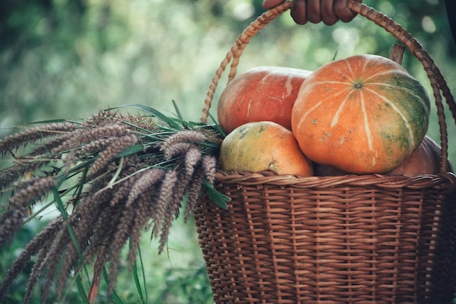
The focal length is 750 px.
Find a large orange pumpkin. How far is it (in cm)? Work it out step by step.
Pixel: (360, 114)
Edges: (291, 120), (428, 108)
Size in pixels = sqrt((428 - 291)**2 + (120 - 108)**2) = 138 px
Actual size ~ 18.0 cm
Distance from the camera = focal length * actual size / size in pixels = 750 * 18.0 / 138 = 97.8 cm
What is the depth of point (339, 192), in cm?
93.3
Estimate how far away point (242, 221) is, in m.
0.982
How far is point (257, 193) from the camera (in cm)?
95.8
